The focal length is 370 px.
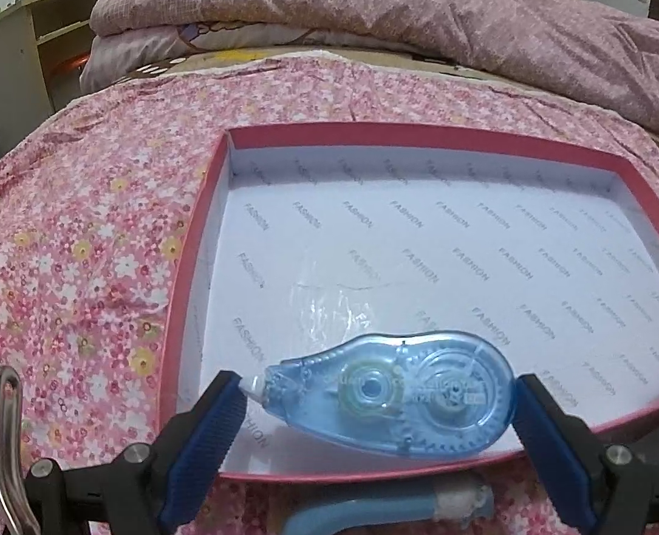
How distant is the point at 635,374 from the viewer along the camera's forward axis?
0.452 feet

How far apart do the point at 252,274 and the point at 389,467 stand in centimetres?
10.4

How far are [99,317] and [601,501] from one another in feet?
0.66

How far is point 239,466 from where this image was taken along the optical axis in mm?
120

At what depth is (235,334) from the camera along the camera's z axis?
0.15 m

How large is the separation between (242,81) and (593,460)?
1.392 feet

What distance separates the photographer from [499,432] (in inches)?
3.72

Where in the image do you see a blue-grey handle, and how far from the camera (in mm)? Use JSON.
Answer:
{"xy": [330, 526], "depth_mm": 95}

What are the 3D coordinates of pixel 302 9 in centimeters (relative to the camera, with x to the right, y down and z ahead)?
(-5.9, -43.3, 51.8)

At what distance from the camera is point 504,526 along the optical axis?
0.346 feet

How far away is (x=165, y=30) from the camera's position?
557 millimetres

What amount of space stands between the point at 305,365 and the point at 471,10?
0.67 metres

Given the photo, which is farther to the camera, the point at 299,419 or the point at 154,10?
the point at 154,10

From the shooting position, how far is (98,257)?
180mm

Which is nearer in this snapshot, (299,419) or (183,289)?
(299,419)

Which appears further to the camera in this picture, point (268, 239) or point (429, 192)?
point (429, 192)

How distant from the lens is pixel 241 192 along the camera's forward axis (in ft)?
0.68

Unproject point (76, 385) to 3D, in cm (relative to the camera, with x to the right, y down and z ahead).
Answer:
(-12.0, 5.3, 13.9)

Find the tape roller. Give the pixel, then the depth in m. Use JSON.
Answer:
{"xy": [391, 398], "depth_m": 0.100}
